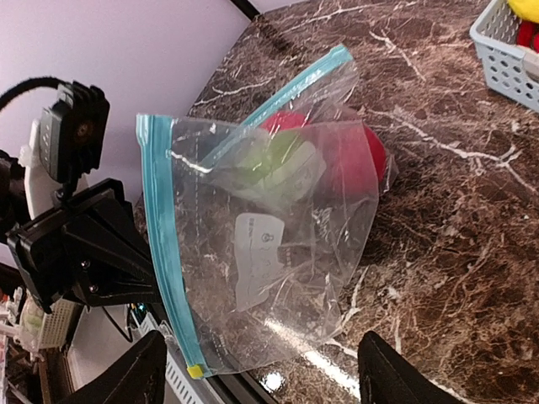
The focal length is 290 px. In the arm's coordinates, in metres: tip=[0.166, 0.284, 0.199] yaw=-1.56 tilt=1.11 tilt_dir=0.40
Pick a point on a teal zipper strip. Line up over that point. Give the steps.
Teal zipper strip: at (154, 130)
Where the gripper would land: (391, 343)
Error right in the image ≈ -0.023 m
Error up in the image ≈ 0.083 m
Image right, in the arm's axes = (cos(yaw), sin(yaw)) = (cos(-1.56), sin(-1.56)) = (0.011, -1.000)
Image up, in the arm's axes = (-sin(yaw), cos(yaw)) = (1.000, 0.011)
Move = error right × image right + error up × image up = -0.023 × (0.011, -1.000) + 0.083 × (1.000, 0.011) = (0.083, 0.024) m
New position = tip + move = (0.166, 0.284) + (0.083, 0.024) = (0.249, 0.308) m
Length of the move = √(0.083² + 0.024²) = 0.086 m
Lined up before moving (within 0.02 m)? 0.086 ≥ 0.02, so no
